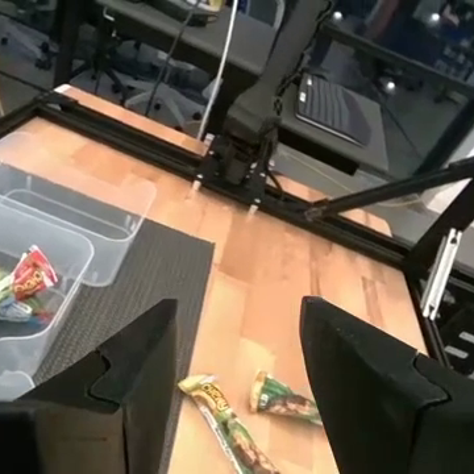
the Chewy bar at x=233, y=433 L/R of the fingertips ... right
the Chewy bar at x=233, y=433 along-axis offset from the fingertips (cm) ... 21.4
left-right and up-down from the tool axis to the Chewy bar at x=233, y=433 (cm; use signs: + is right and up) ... 3.0, -24.9
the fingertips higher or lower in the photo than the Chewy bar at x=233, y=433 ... higher
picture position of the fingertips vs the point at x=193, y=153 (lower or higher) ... lower
